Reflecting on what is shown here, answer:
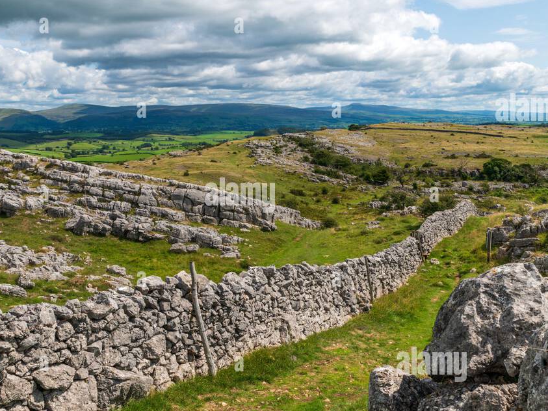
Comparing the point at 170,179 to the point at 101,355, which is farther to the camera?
the point at 170,179

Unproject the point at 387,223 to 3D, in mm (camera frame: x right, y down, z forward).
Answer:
(12564, 2085, 50326)

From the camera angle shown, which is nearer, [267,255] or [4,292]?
[4,292]

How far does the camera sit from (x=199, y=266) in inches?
1351

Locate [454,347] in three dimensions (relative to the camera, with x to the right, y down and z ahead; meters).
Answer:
(2.96, 2.36, 7.44)

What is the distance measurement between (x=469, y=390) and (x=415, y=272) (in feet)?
84.5

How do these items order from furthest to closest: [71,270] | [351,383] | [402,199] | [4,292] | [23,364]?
[402,199] → [71,270] → [4,292] → [351,383] → [23,364]

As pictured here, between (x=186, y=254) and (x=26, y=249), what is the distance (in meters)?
12.5

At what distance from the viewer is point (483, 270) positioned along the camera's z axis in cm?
2924

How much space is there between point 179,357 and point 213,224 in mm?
34073

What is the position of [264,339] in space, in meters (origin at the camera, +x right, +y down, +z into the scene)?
(-0.42, 5.41, 17.60)

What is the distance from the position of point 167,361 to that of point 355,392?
20.1 ft

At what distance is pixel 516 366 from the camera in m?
6.98

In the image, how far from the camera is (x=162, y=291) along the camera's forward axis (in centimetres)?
1397

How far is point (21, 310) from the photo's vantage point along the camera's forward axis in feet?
34.8

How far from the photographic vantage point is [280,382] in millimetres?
14772

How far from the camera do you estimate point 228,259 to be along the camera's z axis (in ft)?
122

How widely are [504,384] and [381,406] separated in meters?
1.97

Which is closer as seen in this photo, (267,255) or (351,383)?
(351,383)

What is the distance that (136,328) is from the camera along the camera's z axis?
12.9m

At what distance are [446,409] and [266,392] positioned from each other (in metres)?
8.33

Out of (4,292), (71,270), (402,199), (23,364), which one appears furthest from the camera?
(402,199)

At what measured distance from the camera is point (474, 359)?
284 inches
